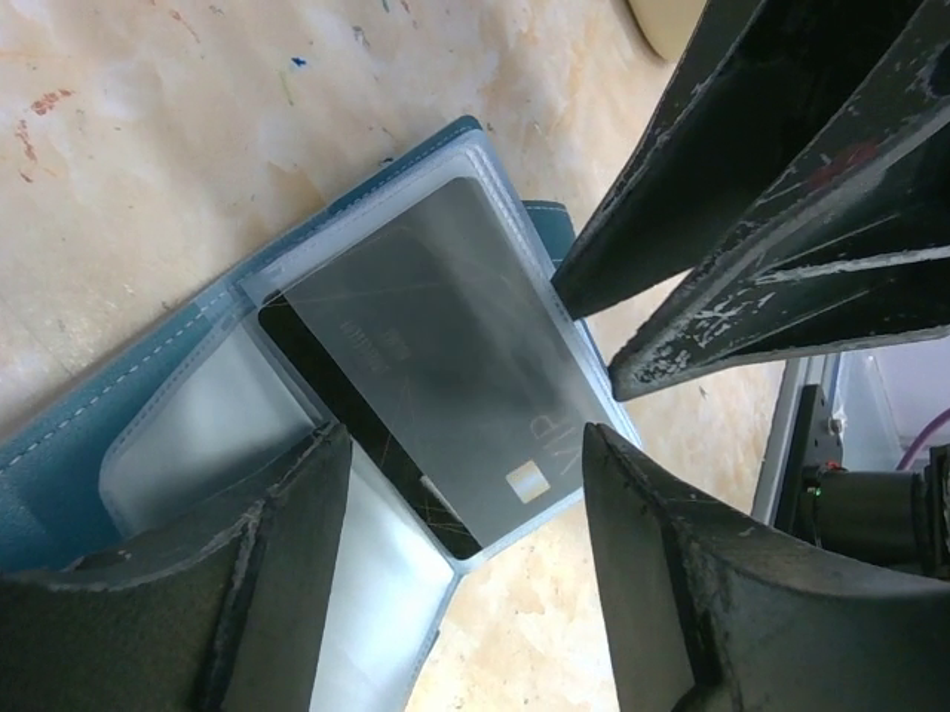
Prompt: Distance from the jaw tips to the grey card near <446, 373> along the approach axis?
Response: Around 12 millimeters forward.

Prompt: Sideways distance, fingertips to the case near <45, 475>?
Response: My estimate is 72 millimeters to the left.

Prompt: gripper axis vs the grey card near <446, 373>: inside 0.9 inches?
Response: Yes.

